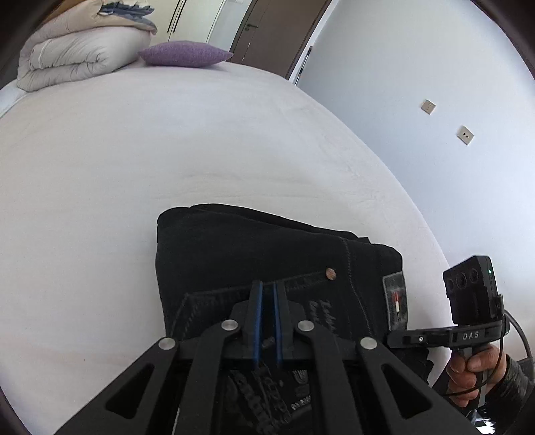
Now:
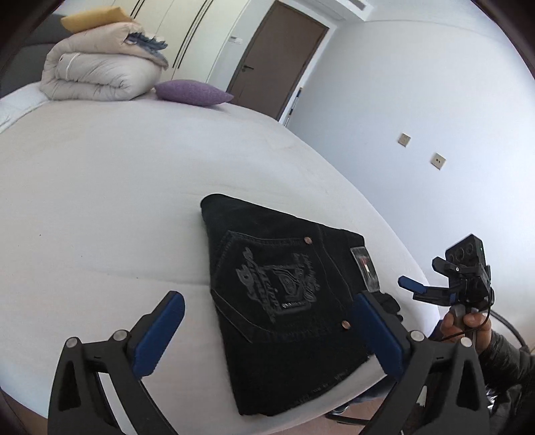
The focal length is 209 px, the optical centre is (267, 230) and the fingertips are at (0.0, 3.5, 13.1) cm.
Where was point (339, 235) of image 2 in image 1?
[371, 255]
